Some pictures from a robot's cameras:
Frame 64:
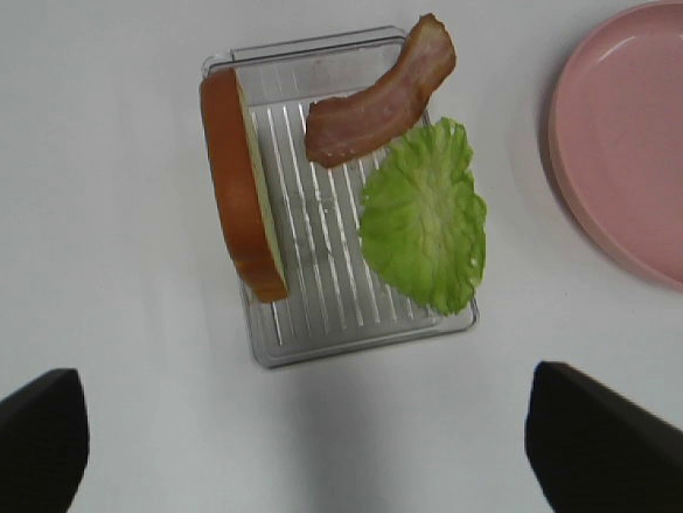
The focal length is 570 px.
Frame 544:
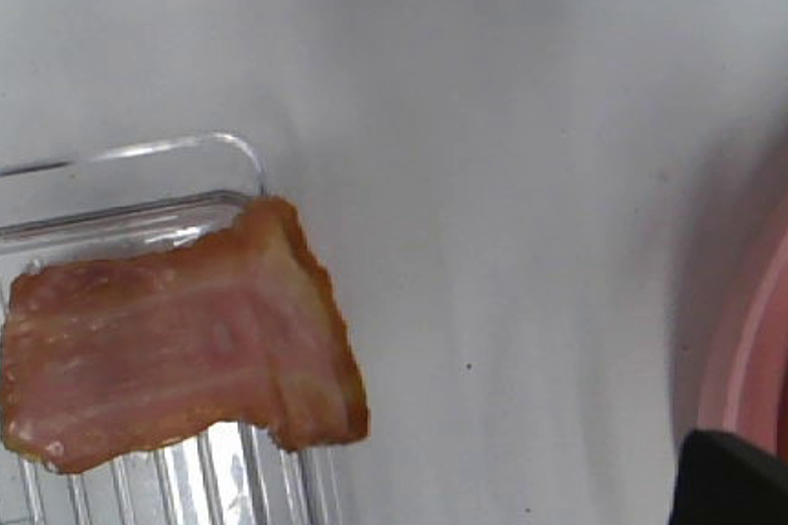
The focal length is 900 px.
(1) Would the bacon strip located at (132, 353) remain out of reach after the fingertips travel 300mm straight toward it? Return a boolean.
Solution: false
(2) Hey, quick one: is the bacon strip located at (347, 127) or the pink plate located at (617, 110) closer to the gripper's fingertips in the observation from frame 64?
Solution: bacon strip
